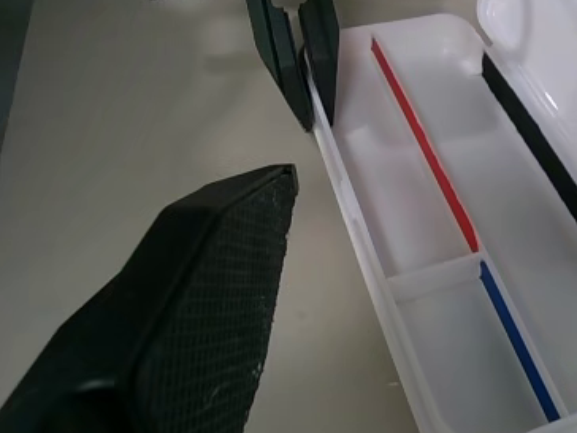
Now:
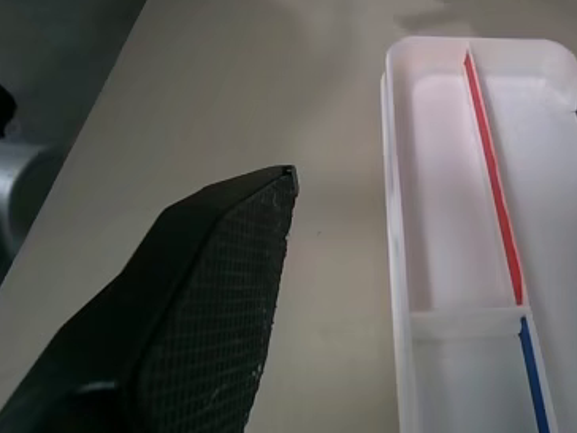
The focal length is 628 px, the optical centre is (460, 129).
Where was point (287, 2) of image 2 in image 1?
[180, 17]
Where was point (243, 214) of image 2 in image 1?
on the gripper
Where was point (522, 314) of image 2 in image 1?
[480, 260]
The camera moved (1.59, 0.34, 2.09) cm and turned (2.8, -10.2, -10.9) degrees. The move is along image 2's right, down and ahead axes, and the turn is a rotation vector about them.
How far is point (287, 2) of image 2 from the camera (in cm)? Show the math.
Same point in image 1: (180, 17)
Lens distortion: small
With the camera's turn undone = (180, 17) rotated by (-2.8, 10.2, 10.9) degrees = (328, 16)
Parallax in x = 328 − 287 = 41 px
Pixels from centre = 328 − 460 = -132 px
Depth = (focal length × move right − pixels from centre × move ahead) ÷ parallax = (628 × 1.59 − (-132) × 2.09) ÷ 41 = (998.52 − (-275.88)) ÷ 41 = 1274.4 ÷ 41 = 31.1 cm
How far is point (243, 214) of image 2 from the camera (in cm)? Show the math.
Same point in image 1: it moves with the camera, so can't triangulate
Depth by eye ≈ 7.9 cm
